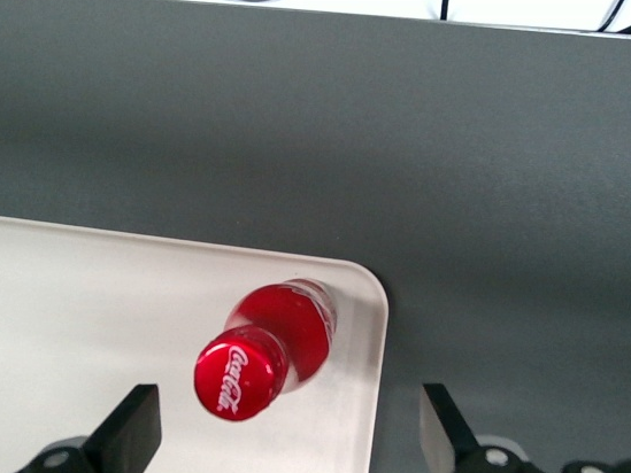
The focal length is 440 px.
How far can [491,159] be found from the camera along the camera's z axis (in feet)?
1.041

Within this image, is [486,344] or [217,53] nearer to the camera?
[486,344]

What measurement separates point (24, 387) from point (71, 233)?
0.120m

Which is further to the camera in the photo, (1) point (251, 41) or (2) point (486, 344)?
(1) point (251, 41)

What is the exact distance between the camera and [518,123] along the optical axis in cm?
31.8

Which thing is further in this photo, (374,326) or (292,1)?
(292,1)

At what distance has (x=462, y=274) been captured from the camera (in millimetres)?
314

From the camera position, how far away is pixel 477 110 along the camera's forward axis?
32.0 cm

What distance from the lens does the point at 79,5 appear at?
0.340m

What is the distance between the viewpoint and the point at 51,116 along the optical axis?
33.7 cm

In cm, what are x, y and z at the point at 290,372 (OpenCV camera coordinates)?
(-1.0, 5.5, 17.7)

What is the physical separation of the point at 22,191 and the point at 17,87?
0.081m

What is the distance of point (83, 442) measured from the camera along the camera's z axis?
10.7 cm

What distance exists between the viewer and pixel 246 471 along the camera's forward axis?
0.313m

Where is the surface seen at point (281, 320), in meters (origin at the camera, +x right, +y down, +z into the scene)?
(-0.015, 0.037, 0.192)

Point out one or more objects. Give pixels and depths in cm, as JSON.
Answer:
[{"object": "bottle", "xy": [241, 373], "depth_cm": 14.8}]

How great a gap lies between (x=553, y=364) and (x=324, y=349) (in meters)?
0.190

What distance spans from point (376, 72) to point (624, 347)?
0.856 ft
